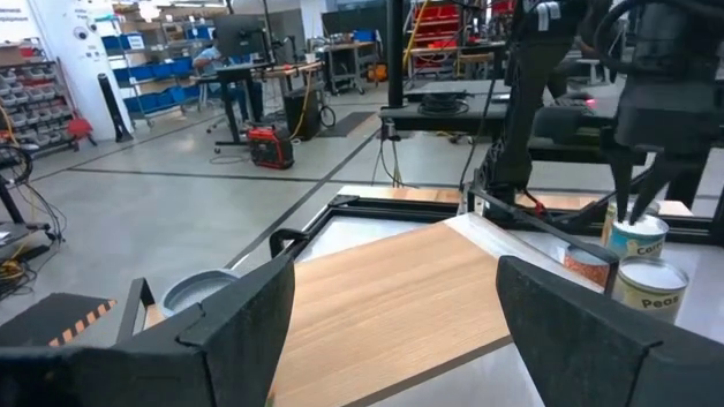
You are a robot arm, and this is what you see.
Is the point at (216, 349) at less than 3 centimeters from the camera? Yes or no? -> No
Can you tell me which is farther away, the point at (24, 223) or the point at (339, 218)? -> The point at (24, 223)
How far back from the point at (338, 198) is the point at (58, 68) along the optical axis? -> ~407.4 centimeters
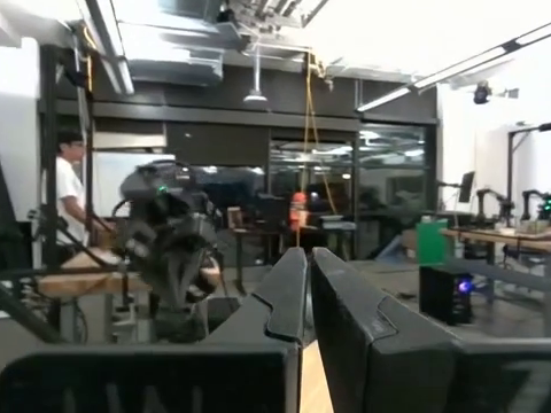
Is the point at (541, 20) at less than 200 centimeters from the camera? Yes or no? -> No
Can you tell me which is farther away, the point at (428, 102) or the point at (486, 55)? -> The point at (428, 102)
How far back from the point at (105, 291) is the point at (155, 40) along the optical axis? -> ~187.7 centimeters
